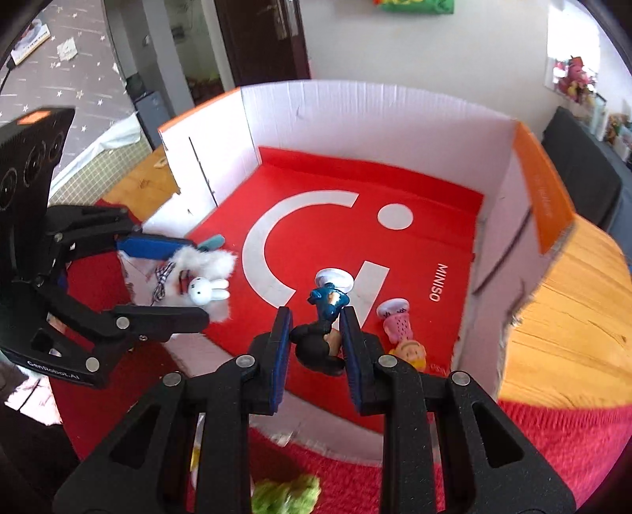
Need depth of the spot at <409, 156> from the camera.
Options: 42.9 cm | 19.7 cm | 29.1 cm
19.7 cm
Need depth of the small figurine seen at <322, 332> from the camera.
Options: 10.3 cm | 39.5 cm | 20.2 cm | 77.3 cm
10.3 cm
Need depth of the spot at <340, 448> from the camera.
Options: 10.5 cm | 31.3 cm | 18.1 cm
10.5 cm
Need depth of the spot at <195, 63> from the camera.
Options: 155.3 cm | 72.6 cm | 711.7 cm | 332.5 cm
332.5 cm
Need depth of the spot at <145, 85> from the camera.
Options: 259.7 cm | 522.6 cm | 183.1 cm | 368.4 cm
183.1 cm
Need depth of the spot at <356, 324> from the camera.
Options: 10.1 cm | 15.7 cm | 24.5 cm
10.1 cm
